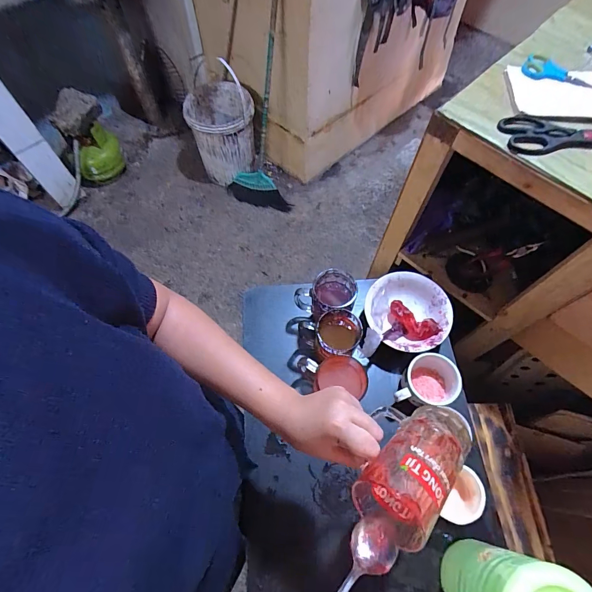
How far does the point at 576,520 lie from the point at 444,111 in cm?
99.4

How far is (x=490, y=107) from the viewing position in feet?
1.803

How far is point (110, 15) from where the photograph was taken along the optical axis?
1.413 meters

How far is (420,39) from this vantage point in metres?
1.530

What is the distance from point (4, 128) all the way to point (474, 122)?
5.171ft

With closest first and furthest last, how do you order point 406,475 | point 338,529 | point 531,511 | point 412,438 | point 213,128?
point 406,475 → point 412,438 → point 338,529 → point 531,511 → point 213,128

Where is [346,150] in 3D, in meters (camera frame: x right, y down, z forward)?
(0.249, -0.716, 1.755)

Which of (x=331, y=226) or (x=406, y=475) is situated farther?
(x=331, y=226)

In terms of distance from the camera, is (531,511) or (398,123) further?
(398,123)

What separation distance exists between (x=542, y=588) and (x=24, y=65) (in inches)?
77.99

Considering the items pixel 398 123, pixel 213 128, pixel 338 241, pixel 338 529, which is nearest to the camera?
pixel 338 529

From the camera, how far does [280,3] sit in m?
1.034

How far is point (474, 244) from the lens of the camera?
77.2cm

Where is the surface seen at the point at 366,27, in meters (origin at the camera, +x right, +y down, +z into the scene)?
(0.282, -1.073, 1.423)

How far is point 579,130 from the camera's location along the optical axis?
508 mm

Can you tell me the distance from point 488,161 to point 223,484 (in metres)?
0.563

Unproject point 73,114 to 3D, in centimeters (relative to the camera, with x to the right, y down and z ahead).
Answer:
(-89.3, -72.9, 142.9)

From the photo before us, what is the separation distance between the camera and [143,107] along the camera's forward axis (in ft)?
5.489

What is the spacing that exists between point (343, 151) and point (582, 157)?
4.395ft

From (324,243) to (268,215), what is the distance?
30.0 centimetres

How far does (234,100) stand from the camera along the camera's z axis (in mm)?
1474

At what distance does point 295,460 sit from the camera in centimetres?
59.4

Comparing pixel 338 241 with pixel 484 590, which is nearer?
pixel 484 590
